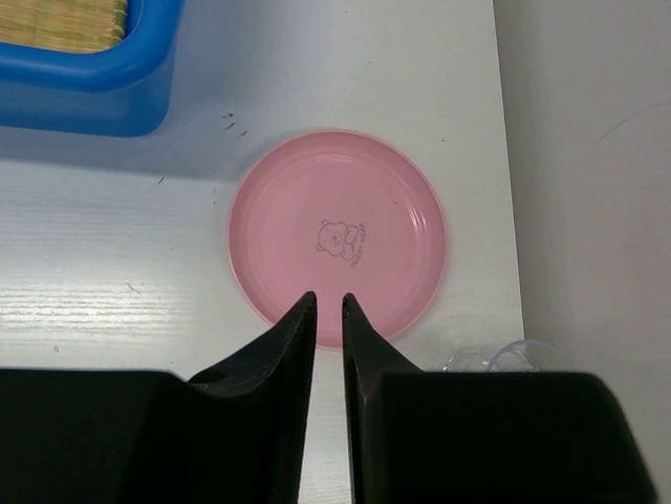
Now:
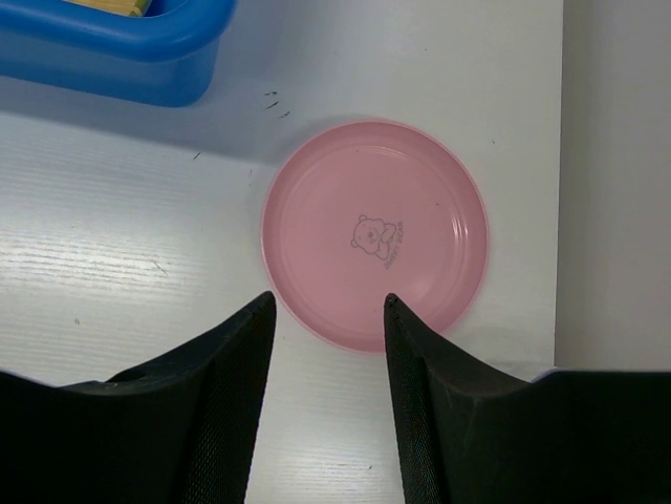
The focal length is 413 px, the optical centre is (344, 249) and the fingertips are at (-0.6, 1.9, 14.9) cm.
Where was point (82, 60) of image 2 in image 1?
[40, 99]
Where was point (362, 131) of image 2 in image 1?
[317, 142]
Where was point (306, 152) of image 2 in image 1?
[264, 166]
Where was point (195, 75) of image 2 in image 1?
[151, 103]
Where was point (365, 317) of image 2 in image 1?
[336, 316]
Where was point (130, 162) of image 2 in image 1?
[97, 192]
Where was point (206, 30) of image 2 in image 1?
[154, 57]
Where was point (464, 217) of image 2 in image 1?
[422, 214]
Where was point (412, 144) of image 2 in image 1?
[366, 150]
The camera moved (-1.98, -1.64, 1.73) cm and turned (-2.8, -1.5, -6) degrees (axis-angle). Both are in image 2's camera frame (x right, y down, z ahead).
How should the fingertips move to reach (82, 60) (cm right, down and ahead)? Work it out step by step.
In image 1: (40, 99)
Lens distortion: small
Corrected for the turn = (40, 99) rotated by (2.8, 1.5, 6) degrees = (69, 48)
Disparity in x = 69 - 82 = -13 px
Pixels from centre = 69 - 344 = -275 px
Depth = (focal length · move right - pixels from centre · move ahead) / disparity = (413 · (-1.98) - (-275) · 1.73) / (-13) = (-817.74 - (-475.75)) / (-13) = -341.99 / (-13) = 26.3 cm
Right of the camera ≈ -17.0 cm
Down from the camera ≈ -12.2 cm
Offset = (right, down, depth) - fingertips = (-17.0, -12.2, 26.3) - (-0.6, 1.9, 14.9) = (-16.4, -14.1, 11.4) cm
If I closed now, would that point be between the fingertips? no
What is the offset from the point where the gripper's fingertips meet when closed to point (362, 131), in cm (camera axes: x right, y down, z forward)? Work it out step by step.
In image 1: (317, 142)
Lens distortion: small
Corrected for the turn = (317, 142) rotated by (2.8, 1.5, 6) degrees = (340, 119)
Disparity in x = 340 - 362 = -22 px
Pixels from centre = 340 - 344 = -4 px
Depth = (focal length · move right - pixels from centre · move ahead) / disparity = (413 · (-1.98) - (-4) · 1.73) / (-22) = (-817.74 - (-6.92)) / (-22) = -810.82 / (-22) = 36.9 cm
Right of the camera = (x - centre x) · depth / focal length = (362 - 344) · 36.9 / 413 = 1.6 cm
Down from the camera = (y - centre y) · depth / focal length = (131 - 249) · 36.9 / 413 = -10.5 cm
Offset = (right, down, depth) - fingertips = (1.6, -10.5, 36.9) - (-0.6, 1.9, 14.9) = (2.2, -12.4, 22.0) cm
If I closed now, would that point be between the fingertips? no
